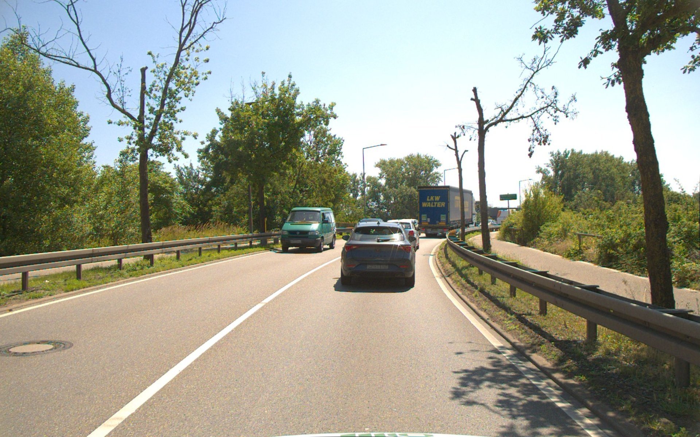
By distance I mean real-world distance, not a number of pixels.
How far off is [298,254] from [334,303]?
14.1 metres

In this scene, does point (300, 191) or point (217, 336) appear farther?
point (300, 191)

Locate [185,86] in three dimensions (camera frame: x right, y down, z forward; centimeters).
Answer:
(-553, -396, 1905)

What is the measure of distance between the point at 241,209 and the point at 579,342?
42455 mm

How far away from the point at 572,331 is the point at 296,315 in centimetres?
417

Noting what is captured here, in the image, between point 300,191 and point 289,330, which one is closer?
point 289,330

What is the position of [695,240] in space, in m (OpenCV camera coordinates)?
(7.59, 0.55, 13.16)

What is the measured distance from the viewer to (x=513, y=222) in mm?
31826

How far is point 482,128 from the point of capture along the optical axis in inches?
712

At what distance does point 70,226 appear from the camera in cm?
2180

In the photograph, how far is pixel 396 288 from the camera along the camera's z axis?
13358 mm

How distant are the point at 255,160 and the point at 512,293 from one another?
21137 mm

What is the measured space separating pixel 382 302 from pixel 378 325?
248 cm

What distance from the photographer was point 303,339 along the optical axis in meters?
7.52

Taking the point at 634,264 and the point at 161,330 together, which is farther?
the point at 634,264

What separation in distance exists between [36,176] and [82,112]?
2738 mm

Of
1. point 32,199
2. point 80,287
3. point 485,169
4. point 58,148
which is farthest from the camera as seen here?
point 32,199

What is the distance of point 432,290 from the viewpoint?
12.9m

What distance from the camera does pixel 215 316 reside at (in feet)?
30.3

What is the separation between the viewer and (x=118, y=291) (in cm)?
1213

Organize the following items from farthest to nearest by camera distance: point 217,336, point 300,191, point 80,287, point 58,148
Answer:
point 300,191
point 58,148
point 80,287
point 217,336

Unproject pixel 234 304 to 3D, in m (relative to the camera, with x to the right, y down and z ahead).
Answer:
(-2.14, 1.51, 10.41)

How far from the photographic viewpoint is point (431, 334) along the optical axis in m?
8.03
